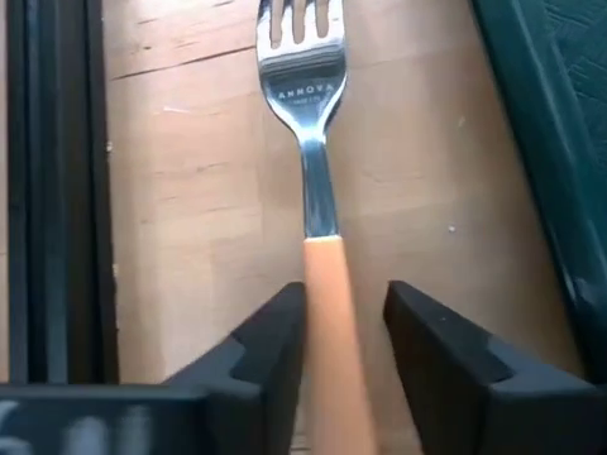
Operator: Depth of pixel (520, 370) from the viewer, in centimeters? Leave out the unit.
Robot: 6
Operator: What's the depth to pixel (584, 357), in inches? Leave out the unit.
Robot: 4
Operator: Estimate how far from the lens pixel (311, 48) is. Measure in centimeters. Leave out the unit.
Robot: 11
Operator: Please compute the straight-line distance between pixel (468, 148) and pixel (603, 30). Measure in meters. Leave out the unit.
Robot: 0.04
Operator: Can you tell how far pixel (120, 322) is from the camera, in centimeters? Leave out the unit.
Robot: 13
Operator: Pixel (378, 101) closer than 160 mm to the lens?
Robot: Yes.
